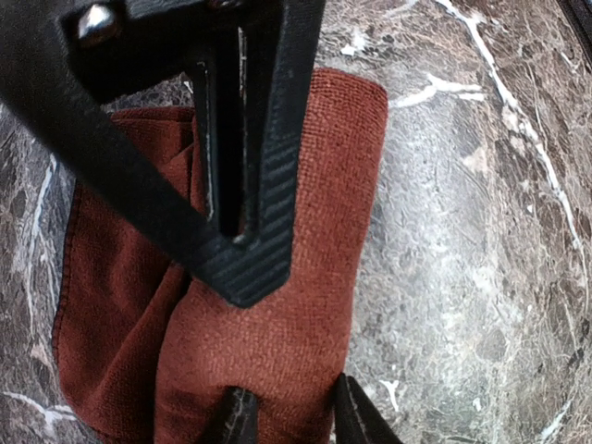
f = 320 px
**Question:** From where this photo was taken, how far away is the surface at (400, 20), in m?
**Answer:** 0.134

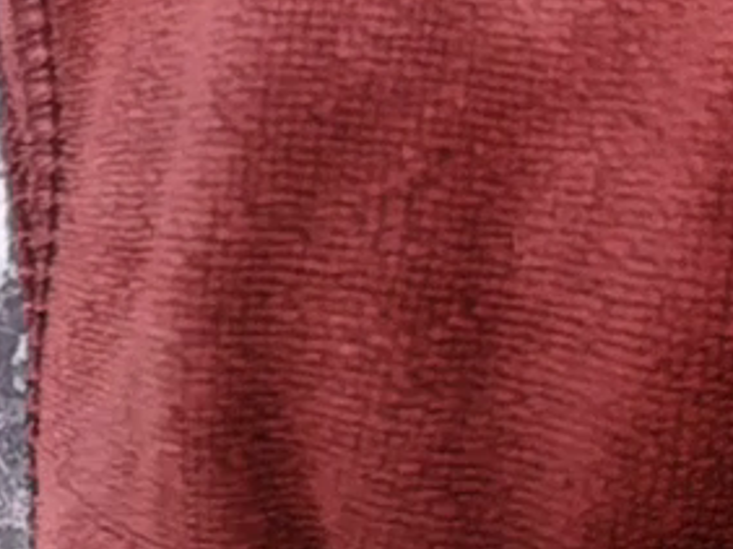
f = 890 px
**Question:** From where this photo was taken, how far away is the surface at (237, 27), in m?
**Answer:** 0.081

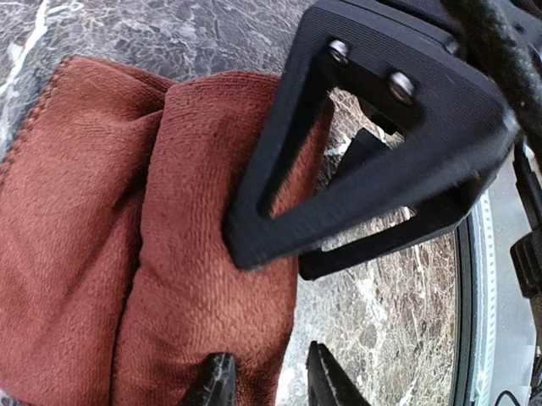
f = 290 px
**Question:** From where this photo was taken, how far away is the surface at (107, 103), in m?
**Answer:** 0.108

